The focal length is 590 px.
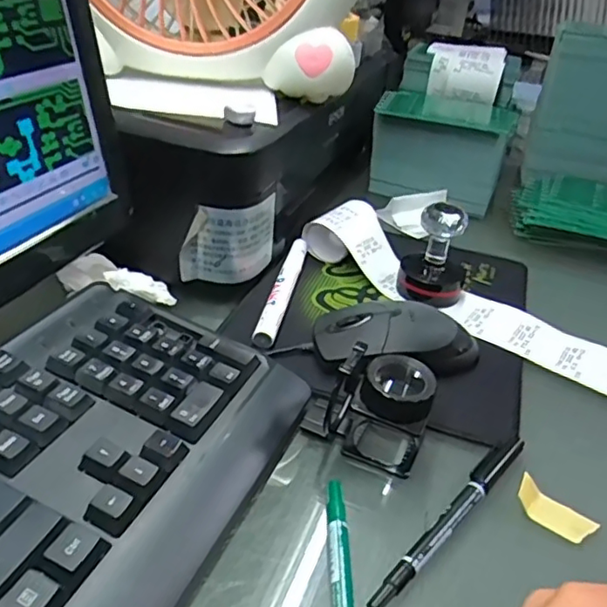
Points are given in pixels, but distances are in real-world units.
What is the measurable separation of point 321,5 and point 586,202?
13.84 inches

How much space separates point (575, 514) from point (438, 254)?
23.1cm

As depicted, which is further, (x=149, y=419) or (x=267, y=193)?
(x=267, y=193)

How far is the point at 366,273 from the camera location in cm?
49.2

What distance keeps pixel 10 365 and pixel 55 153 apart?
0.122 m

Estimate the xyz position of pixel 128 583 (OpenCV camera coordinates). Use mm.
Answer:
(-73, 116, 248)

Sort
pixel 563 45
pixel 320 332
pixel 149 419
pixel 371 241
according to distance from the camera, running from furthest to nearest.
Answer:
1. pixel 563 45
2. pixel 371 241
3. pixel 320 332
4. pixel 149 419

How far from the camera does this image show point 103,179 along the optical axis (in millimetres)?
380

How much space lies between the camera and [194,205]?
1.357ft

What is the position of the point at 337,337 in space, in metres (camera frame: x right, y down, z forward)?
(0.022, 0.022, 0.392)

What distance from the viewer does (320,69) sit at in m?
0.457

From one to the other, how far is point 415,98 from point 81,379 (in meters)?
0.525

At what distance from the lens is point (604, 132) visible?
2.299 feet

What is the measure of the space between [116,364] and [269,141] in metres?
0.188

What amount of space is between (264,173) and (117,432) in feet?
0.708

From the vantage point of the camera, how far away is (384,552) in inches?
11.28

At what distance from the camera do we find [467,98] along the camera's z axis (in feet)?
2.197

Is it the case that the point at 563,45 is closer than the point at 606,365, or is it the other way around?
the point at 606,365

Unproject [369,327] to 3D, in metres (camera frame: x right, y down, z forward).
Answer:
(0.043, 0.016, 0.390)

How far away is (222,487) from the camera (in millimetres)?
298

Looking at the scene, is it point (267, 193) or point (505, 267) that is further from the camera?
point (505, 267)

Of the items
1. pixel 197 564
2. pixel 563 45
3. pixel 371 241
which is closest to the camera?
pixel 197 564

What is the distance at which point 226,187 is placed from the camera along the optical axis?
1.322 feet
